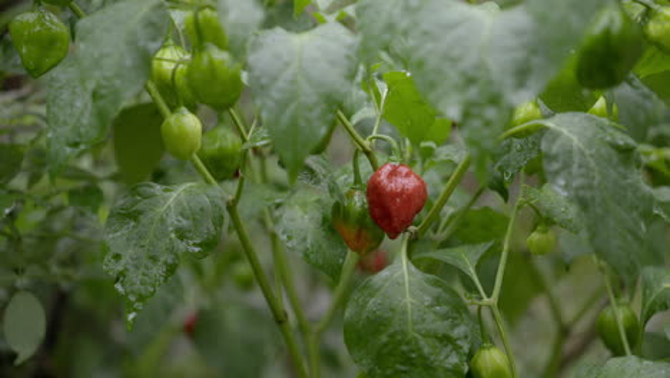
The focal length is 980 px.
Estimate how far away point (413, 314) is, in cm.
50.4
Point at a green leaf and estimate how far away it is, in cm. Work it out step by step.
Pixel: (601, 188)
Edge pixels: (566, 113), (639, 271)
Apparent size = sqrt((639 - 566)**2 + (271 - 113)**2) = 174 px
True size ~ 8.0 cm
Distance = focal length * true size / apparent size = 980 * 8.0 / 174 = 45.1 cm
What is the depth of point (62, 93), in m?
0.45
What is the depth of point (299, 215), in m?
0.55
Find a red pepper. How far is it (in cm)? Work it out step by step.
Pixel: (395, 198)
Edge pixels: (391, 238), (398, 165)
Apparent size = sqrt((398 - 391)**2 + (238 - 165)**2) = 73 px
True size ~ 3.8 cm
Distance = focal length * true size / apparent size = 980 * 3.8 / 73 = 51.0 cm
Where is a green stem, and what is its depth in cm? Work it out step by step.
Pixel: (507, 242)
Edge pixels: (494, 301), (523, 175)
Apparent size = sqrt((523 - 494)**2 + (301 - 175)**2) = 129 px
True size ~ 7.3 cm
Distance = focal length * true size / apparent size = 980 * 7.3 / 129 = 55.5 cm
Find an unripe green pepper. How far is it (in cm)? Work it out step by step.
Pixel: (609, 49)
Edge pixels: (590, 88), (624, 12)
Apparent size = sqrt((624 - 590)**2 + (88 - 12)**2) = 83 px
True size ~ 3.6 cm
Distance = focal length * true size / apparent size = 980 * 3.6 / 83 = 42.5 cm
